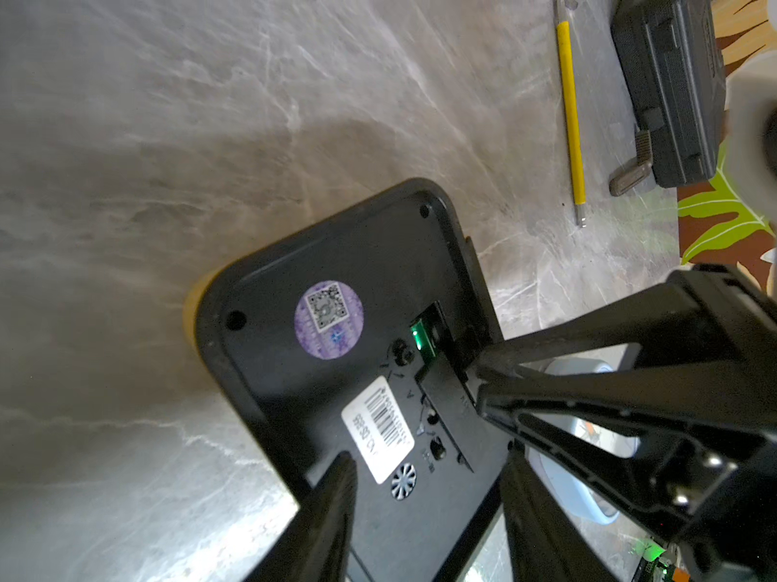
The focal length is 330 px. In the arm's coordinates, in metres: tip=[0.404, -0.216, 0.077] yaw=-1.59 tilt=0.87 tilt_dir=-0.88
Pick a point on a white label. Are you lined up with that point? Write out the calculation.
White label: at (373, 419)
Where the gripper would land, going straight down: (377, 444)
Offset right in the picture ~ -0.002 m
Offset up in the picture ~ 0.009 m
Picture right, in the arm's axes = (cos(yaw), sin(yaw)) = (cos(-1.59), sin(-1.59)) = (-0.019, -1.000)
Picture up, in the arm's axes = (-sin(yaw), cos(yaw)) = (1.000, -0.019)
Move = offset right * picture right + offset up * picture up = -0.002 * (-0.019, -1.000) + 0.009 * (1.000, -0.019) = (0.009, 0.002) m
Target = tip + move = (0.404, -0.216) + (0.009, 0.002) = (0.413, -0.214) m
Distance to move = sqrt(0.009**2 + 0.002**2) = 0.009 m
Lined up (within 0.02 m)? 0.009 < 0.02, so yes
